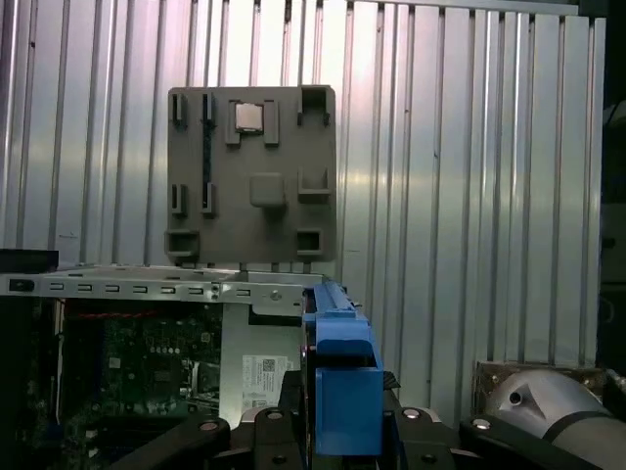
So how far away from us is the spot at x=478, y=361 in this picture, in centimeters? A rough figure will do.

49 cm

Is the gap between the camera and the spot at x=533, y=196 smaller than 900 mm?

yep

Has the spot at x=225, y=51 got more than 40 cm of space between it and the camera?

yep

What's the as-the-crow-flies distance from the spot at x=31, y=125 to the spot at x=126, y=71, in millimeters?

136 mm

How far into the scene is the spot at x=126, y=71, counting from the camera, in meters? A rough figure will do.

0.49 m

